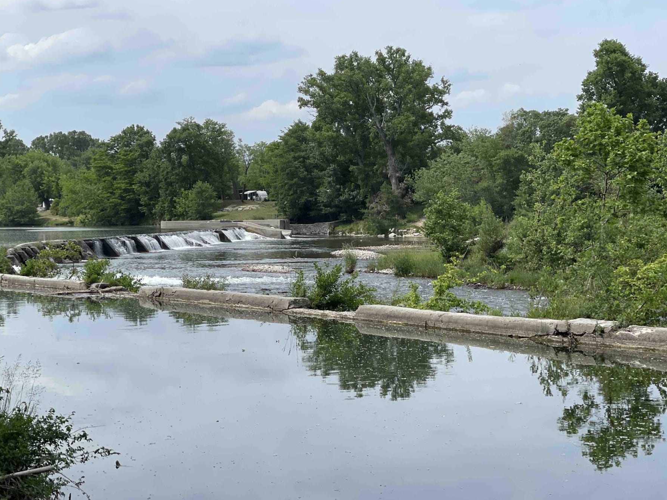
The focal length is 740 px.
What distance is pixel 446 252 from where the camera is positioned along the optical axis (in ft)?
82.0

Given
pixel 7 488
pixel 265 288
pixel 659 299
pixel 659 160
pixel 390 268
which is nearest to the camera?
pixel 7 488

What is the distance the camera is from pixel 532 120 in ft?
183

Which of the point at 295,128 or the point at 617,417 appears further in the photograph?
the point at 295,128

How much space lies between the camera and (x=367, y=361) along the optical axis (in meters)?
9.74

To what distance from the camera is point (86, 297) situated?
17.7 m

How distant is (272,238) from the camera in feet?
187

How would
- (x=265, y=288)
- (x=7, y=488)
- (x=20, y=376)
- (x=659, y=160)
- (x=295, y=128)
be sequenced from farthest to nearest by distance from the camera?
(x=295, y=128) → (x=265, y=288) → (x=659, y=160) → (x=20, y=376) → (x=7, y=488)

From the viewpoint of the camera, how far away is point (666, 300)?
436 inches

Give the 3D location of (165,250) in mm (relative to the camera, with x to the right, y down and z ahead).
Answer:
(-9725, 44, 42779)

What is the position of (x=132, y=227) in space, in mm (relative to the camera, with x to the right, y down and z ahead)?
(-19997, -2193, 73246)

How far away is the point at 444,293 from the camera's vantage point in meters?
13.4

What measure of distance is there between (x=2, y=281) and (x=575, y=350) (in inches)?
654

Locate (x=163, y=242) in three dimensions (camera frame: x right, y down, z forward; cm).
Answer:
(-1029, -45, 4465)

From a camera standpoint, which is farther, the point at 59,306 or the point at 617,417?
the point at 59,306

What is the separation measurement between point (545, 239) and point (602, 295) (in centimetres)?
883

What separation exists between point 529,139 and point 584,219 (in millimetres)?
43746

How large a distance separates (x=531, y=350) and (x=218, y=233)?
1759 inches

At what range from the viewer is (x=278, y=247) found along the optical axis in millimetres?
45155

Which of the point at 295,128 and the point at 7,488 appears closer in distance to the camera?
the point at 7,488

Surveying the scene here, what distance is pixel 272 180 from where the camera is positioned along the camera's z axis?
77375mm

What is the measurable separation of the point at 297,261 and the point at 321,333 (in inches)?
828

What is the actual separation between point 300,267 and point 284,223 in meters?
35.5
